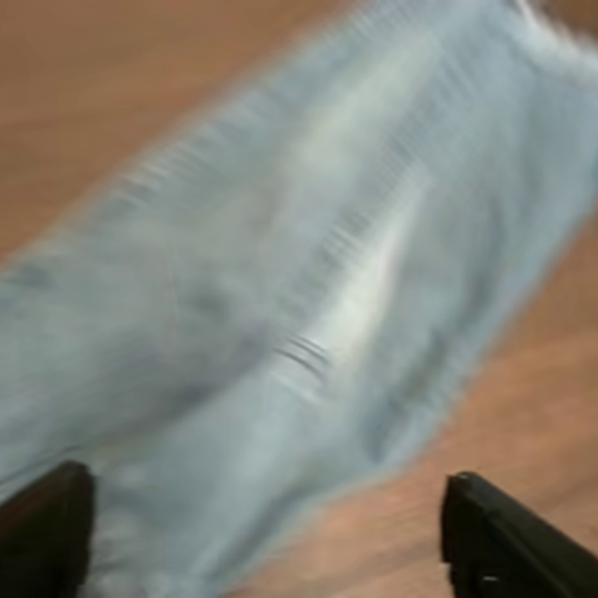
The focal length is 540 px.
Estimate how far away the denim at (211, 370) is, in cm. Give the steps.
True size: about 20.4 cm
Edges: (91, 194), (309, 514)
Size in pixels = sqrt((309 - 91)^2 + (514 - 194)^2) = 387 px
Distance from the camera = focal length * true size / size in pixels = 540 * 20.4 / 387 = 28.5 cm
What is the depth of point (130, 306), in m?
0.283
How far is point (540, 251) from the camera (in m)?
0.327
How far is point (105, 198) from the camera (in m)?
0.297
